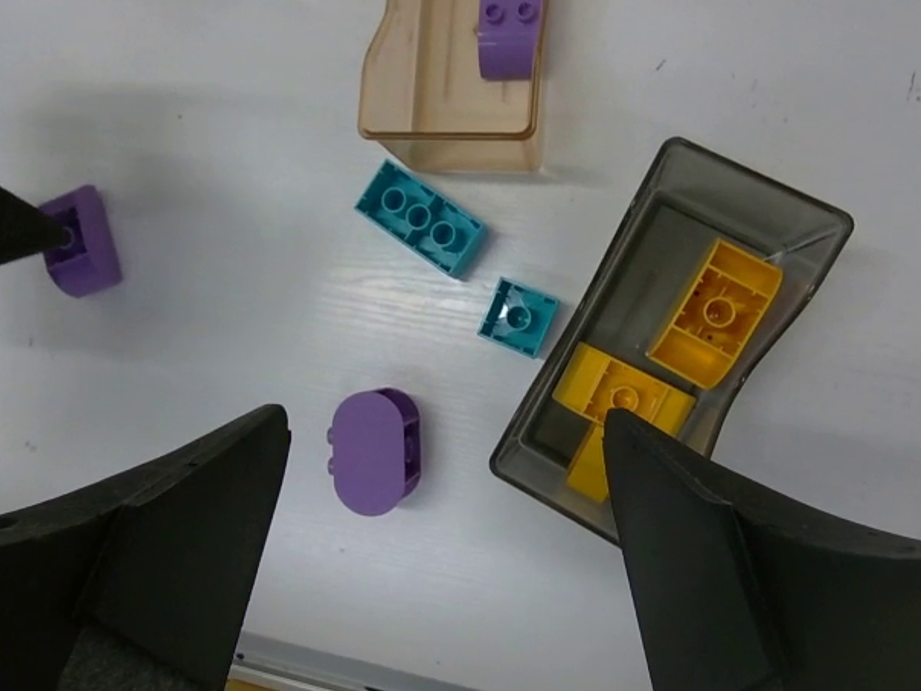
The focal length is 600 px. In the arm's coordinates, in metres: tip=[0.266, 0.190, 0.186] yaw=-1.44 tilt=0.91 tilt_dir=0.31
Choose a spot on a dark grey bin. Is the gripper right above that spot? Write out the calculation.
Dark grey bin: pixel (773, 188)
Going straight down, the gripper lands at: (531, 386)
Gap right in the image: about 0.104 m
Gap up in the image: about 0.082 m
Image right, in the arm's axes = (cos(yaw), sin(yaw)) = (cos(-1.44), sin(-1.44)) = (0.130, -0.991)
Image up, in the arm's axes = (-sin(yaw), cos(yaw)) = (0.991, 0.130)
Move = gap right * image right + gap up * image up = 0.104 * (0.130, -0.991) + 0.082 * (0.991, 0.130) = (0.095, -0.092) m
Goal = tip + move = (0.266, 0.190) + (0.095, -0.092) = (0.361, 0.098) m
Length of the move = sqrt(0.095^2 + (-0.092)^2) = 0.132 m
Lined up (within 0.02 m)? 0.132 >= 0.02, so no
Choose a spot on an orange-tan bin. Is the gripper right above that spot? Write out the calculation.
Orange-tan bin: pixel (438, 73)
Going straight down, the gripper lands at: (531, 386)
Gap right in the image: about -0.050 m
Gap up in the image: about 0.170 m
Image right, in the arm's axes = (cos(yaw), sin(yaw)) = (cos(-1.44), sin(-1.44)) = (0.130, -0.991)
Image up, in the arm's axes = (-sin(yaw), cos(yaw)) = (0.991, 0.130)
Move = gap right * image right + gap up * image up = -0.050 * (0.130, -0.991) + 0.170 * (0.991, 0.130) = (0.162, 0.072) m
Goal = tip + move = (0.266, 0.190) + (0.162, 0.072) = (0.428, 0.262) m
Length of the move = sqrt(0.162^2 + 0.072^2) = 0.177 m
Lined up (within 0.02 m)? 0.177 >= 0.02, so no
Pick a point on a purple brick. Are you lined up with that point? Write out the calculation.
Purple brick: pixel (511, 20)
Going straight down, the gripper lands at: (531, 386)
Gap right in the image: about -0.006 m
Gap up in the image: about 0.181 m
Image right, in the arm's axes = (cos(yaw), sin(yaw)) = (cos(-1.44), sin(-1.44)) = (0.130, -0.991)
Image up, in the arm's axes = (-sin(yaw), cos(yaw)) = (0.991, 0.130)
Move = gap right * image right + gap up * image up = -0.006 * (0.130, -0.991) + 0.181 * (0.991, 0.130) = (0.179, 0.029) m
Goal = tip + move = (0.266, 0.190) + (0.179, 0.029) = (0.445, 0.219) m
Length of the move = sqrt(0.179^2 + 0.029^2) = 0.181 m
Lined up (within 0.02 m)? 0.181 >= 0.02, so no
